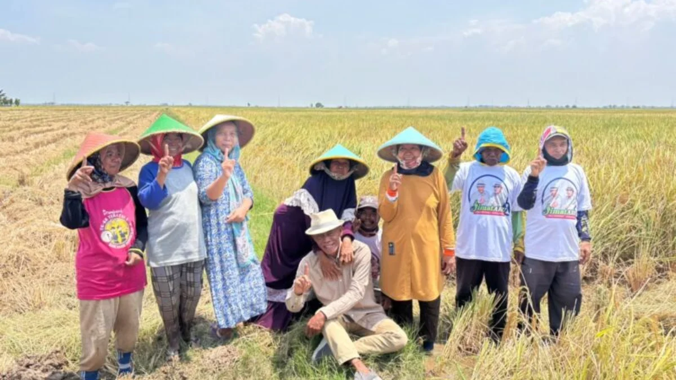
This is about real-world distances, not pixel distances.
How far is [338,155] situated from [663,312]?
2.75 m

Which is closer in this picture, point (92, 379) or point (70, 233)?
point (92, 379)

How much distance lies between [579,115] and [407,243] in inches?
1697

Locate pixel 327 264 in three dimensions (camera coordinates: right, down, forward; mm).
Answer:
(-71, 507, 3148)

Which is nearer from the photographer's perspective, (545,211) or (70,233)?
(545,211)

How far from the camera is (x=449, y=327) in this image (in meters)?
3.56

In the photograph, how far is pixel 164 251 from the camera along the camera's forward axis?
2.90 m

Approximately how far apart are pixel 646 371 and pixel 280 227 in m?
2.40

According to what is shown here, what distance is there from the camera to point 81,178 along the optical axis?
2.46 metres

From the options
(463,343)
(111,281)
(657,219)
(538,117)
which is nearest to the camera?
(111,281)

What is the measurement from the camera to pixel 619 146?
27.0 ft

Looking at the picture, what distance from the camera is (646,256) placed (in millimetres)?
4391

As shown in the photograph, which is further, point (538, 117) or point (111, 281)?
point (538, 117)

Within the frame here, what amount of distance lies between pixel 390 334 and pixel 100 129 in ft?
84.3

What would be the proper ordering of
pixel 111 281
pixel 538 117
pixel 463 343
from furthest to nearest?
pixel 538 117, pixel 463 343, pixel 111 281

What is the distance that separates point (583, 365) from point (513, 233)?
1385 mm

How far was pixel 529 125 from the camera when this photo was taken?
18266 mm

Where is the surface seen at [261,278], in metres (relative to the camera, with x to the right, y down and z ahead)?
(-0.57, 0.65, 3.41)

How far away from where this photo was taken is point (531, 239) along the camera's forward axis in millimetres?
3074

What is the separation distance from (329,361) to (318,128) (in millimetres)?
12122

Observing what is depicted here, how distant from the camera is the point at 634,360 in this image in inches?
83.7

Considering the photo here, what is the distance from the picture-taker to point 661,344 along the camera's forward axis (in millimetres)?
2338

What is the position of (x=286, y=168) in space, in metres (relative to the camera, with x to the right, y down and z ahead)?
(-0.99, -0.41, 8.84)
